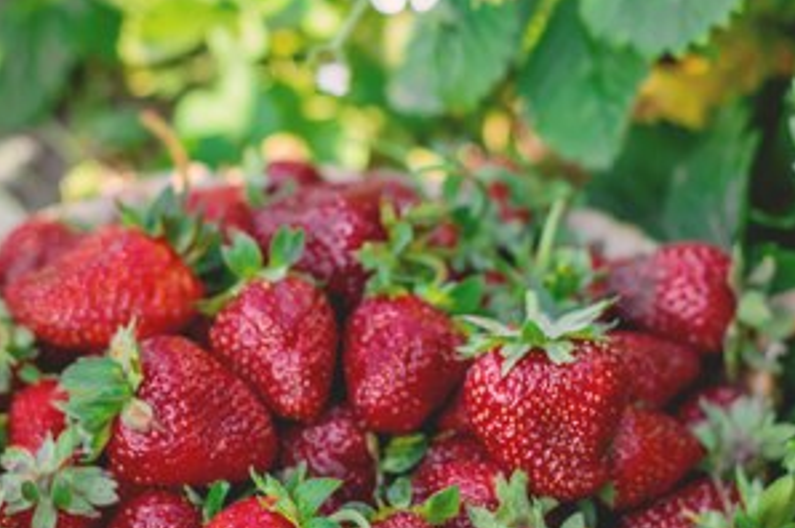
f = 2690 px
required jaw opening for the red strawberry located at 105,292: 29 millimetres
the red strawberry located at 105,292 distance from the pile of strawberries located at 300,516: 84 millimetres
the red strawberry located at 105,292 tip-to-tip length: 45 millimetres
